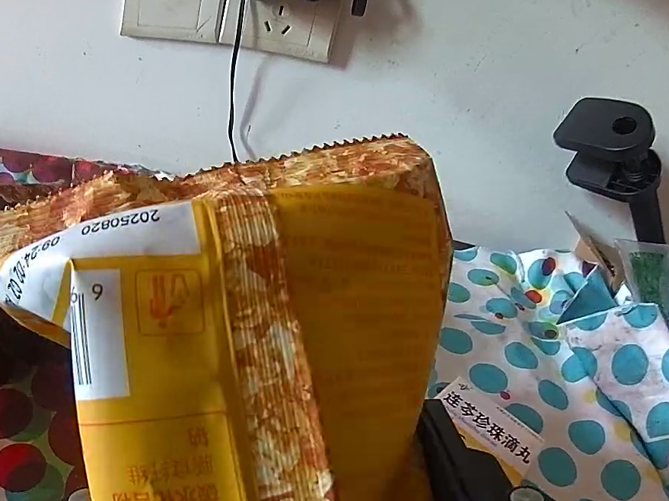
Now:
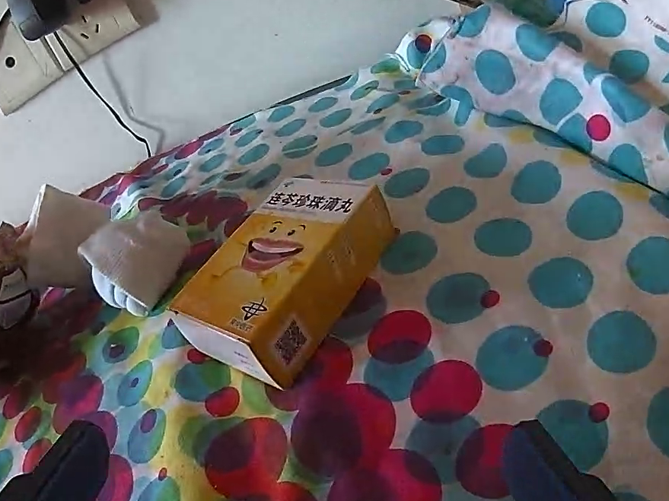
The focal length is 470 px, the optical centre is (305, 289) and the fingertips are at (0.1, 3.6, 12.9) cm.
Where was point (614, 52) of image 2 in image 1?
out of view
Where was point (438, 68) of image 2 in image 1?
[589, 329]
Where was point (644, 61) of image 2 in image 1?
out of view
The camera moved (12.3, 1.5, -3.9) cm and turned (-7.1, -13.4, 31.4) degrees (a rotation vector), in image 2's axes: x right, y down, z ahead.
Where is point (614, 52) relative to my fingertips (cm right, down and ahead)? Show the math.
Match in image 1: out of view, so can't triangulate
Depth ≈ 18.4 cm
Right of the camera ≈ 16.3 cm
Down from the camera ≈ -12.5 cm
Offset = (right, down, depth) − fingertips = (16.3, -12.5, 18.4) − (0.1, 3.6, 12.9) = (16.2, -16.1, 5.5) cm
Between the fingers? no
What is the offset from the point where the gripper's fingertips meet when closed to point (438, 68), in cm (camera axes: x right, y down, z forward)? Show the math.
Match in image 1: (589, 329)
Lens distortion: too large to triangulate
Depth ≈ 23.2 cm
Right of the camera ≈ 7.4 cm
Down from the camera ≈ -12.3 cm
Offset = (right, down, depth) − fingertips = (7.4, -12.3, 23.2) − (0.1, 3.6, 12.9) = (7.3, -15.9, 10.3) cm
Between the fingers? no
